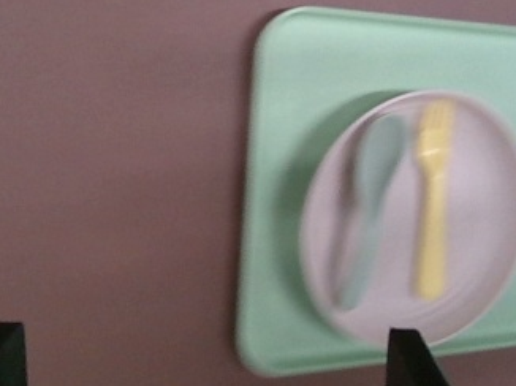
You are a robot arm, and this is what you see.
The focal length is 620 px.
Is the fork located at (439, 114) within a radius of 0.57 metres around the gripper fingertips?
yes
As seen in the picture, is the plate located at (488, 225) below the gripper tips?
no
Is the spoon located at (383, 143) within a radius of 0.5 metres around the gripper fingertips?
yes
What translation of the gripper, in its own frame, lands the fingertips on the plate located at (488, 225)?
right 0.198 metres, down 0.039 metres and forward 0.308 metres
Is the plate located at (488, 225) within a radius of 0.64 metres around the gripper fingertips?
yes
